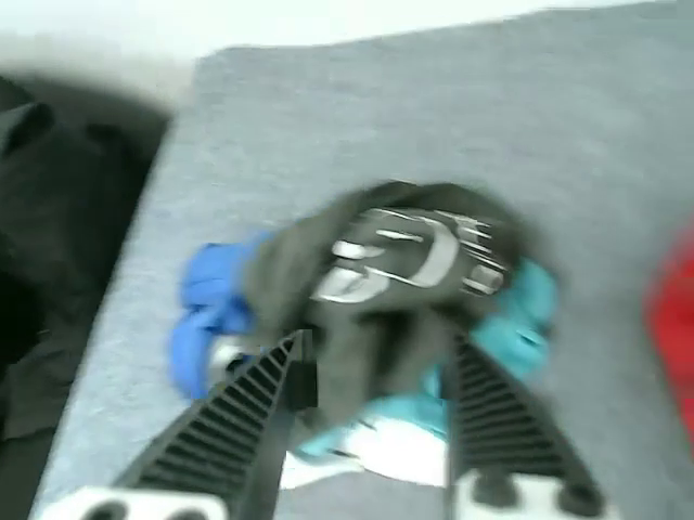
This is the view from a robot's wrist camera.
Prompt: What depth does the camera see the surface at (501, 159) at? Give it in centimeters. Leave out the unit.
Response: 39.2

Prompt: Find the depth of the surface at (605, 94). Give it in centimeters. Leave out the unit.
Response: 38.1

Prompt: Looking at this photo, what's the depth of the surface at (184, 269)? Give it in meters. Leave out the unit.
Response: 0.469

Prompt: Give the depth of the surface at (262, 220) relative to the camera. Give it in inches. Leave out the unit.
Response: 18.0

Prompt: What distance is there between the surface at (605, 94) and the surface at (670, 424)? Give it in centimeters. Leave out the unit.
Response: 24.4

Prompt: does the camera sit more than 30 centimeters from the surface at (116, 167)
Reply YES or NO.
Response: YES

